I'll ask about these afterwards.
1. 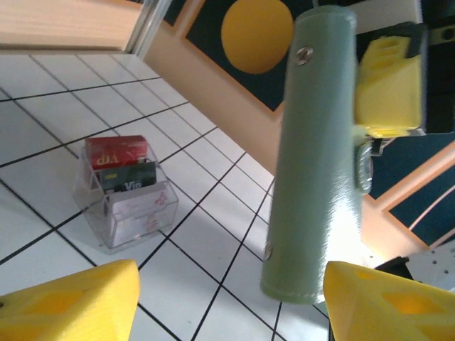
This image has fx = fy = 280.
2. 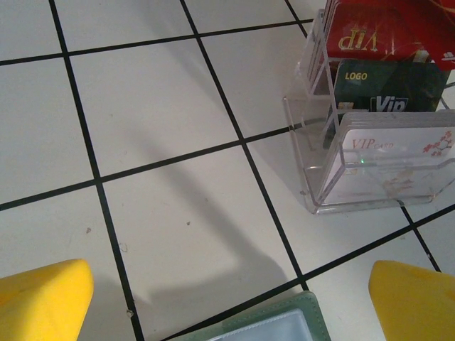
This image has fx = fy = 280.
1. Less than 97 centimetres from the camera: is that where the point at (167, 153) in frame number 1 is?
yes
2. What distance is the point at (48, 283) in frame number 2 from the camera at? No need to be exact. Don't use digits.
seven centimetres
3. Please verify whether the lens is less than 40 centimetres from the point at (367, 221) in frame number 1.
no
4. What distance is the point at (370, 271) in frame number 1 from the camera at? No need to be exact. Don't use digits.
eight centimetres
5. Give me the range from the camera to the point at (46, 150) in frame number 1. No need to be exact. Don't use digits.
thirty-eight centimetres
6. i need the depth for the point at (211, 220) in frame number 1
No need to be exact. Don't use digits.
forty-eight centimetres
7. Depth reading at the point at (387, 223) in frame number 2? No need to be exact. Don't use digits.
twenty centimetres
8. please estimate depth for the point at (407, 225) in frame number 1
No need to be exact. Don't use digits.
seventy-two centimetres
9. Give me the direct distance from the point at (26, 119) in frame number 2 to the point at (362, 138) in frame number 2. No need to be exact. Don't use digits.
twenty-one centimetres
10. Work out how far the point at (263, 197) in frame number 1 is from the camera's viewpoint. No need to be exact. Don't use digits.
sixty-three centimetres
